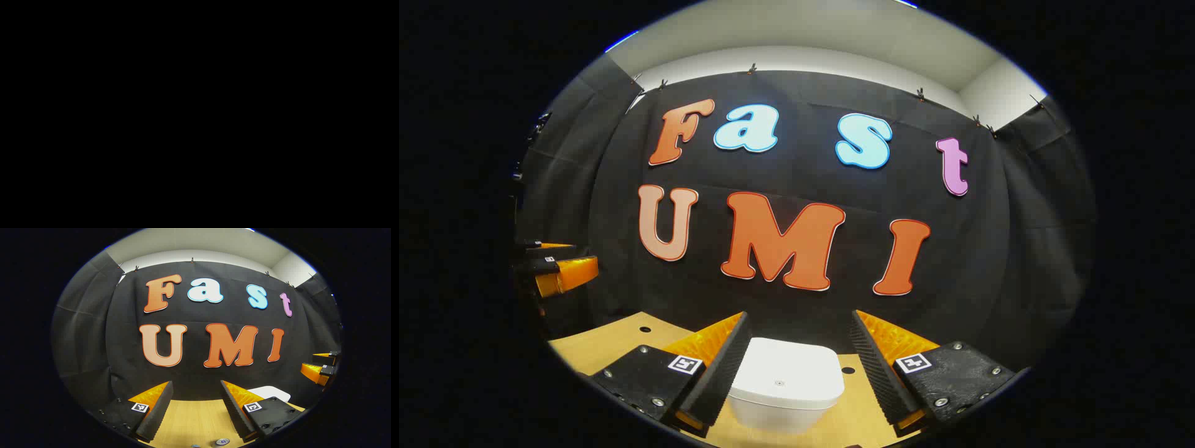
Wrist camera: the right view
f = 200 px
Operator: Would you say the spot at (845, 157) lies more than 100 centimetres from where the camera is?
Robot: No.
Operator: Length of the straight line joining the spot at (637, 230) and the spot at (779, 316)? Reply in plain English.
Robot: It's about 62.5 centimetres.
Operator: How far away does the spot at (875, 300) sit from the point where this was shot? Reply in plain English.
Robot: Depth: 55.2 centimetres.
